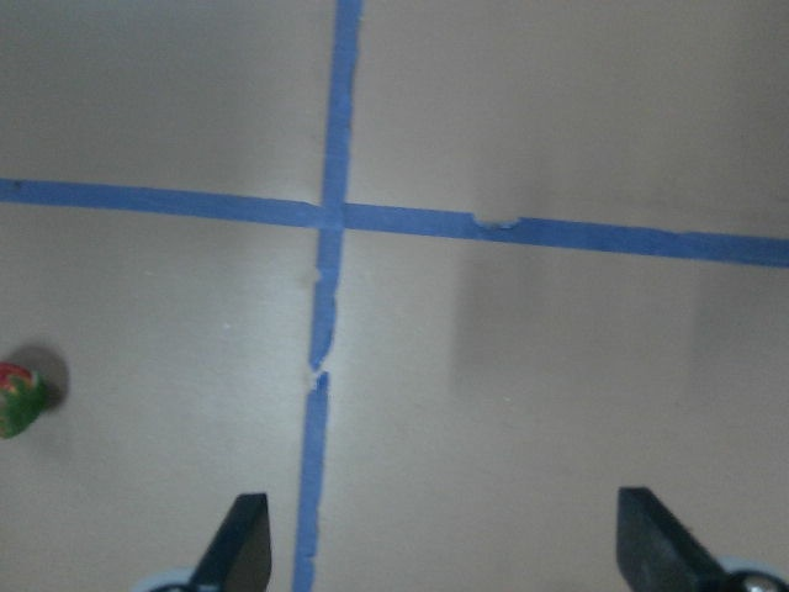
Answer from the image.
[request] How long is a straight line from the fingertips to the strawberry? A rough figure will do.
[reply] The separation between the fingertips and the strawberry measures 20 cm.
